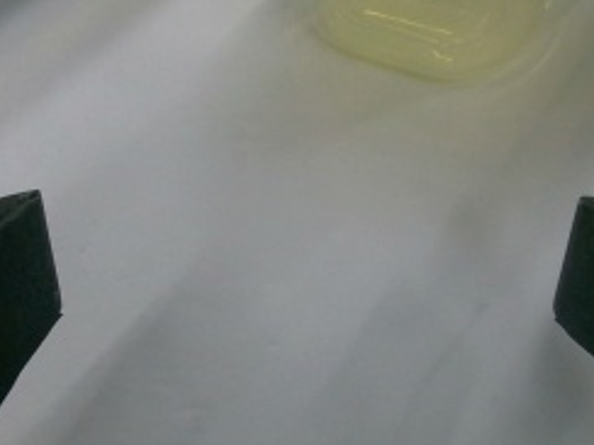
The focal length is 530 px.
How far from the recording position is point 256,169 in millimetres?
138

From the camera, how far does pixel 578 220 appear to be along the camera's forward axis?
89 millimetres

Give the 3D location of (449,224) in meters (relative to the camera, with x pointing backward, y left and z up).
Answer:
(-0.130, -0.036, -0.001)

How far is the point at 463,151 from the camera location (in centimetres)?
13.9

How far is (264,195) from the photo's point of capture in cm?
13.4

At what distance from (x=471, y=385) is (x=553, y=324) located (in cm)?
2.4

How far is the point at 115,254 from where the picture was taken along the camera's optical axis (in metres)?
0.127

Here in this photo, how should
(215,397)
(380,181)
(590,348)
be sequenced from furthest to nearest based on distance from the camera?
1. (380,181)
2. (215,397)
3. (590,348)

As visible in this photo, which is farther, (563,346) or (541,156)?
(541,156)

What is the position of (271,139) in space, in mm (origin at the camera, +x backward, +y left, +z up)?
(-142, 7, 22)

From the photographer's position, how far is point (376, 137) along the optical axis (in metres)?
0.142

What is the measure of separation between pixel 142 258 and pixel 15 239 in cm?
5.6

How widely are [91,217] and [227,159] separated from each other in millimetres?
38

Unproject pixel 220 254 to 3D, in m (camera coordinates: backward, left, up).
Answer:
(-0.127, 0.019, -0.008)

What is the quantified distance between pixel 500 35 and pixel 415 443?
117mm

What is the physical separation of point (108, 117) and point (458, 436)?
118mm

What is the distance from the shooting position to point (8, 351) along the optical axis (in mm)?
72

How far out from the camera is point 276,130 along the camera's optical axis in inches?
5.64

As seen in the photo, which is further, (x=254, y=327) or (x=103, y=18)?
(x=103, y=18)

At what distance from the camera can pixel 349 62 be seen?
0.154 m

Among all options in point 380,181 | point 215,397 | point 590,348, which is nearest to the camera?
point 590,348

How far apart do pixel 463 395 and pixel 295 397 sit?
0.035 meters

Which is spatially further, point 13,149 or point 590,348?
point 13,149
